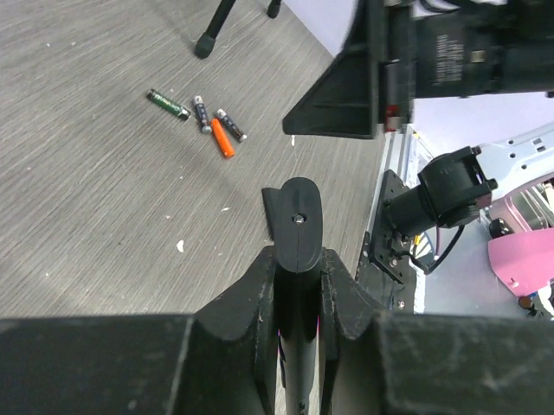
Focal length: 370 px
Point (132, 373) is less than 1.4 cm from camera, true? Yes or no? No.
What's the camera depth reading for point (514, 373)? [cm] About 3.0 cm.
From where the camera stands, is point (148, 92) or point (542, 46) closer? Point (542, 46).
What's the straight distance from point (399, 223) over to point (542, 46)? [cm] About 32.3 cm.
